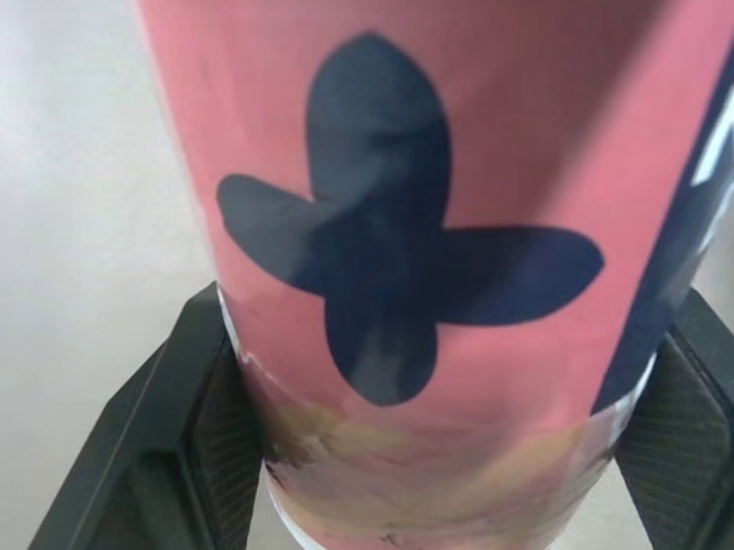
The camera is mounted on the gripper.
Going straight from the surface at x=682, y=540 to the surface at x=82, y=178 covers 147 mm.
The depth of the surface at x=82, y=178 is 142 mm.
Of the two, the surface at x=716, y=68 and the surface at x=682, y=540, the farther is the surface at x=682, y=540.
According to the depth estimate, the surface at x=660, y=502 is 66 mm from the camera.
